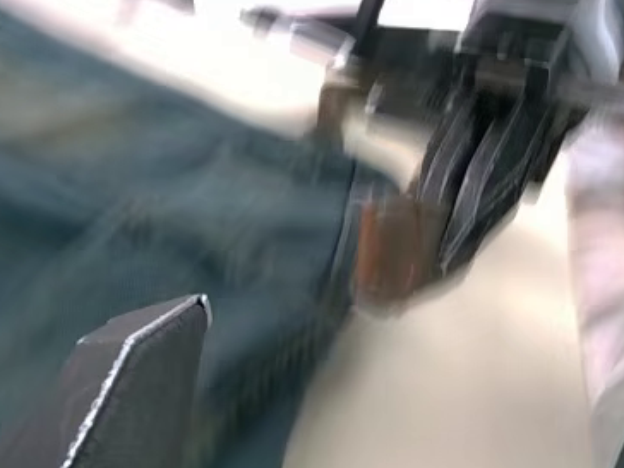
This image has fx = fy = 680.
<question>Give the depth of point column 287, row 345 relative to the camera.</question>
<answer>Somewhere near 25.7 centimetres.</answer>
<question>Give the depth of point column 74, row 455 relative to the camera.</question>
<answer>Somewhere near 6.2 centimetres.</answer>
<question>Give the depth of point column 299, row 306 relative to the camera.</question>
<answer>Somewhere near 28.1 centimetres.</answer>
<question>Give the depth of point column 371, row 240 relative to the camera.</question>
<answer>Somewhere near 18.9 centimetres.</answer>
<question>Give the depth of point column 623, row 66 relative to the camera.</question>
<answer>Somewhere near 23.1 centimetres.</answer>
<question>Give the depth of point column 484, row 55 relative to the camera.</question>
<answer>Somewhere near 23.1 centimetres.</answer>
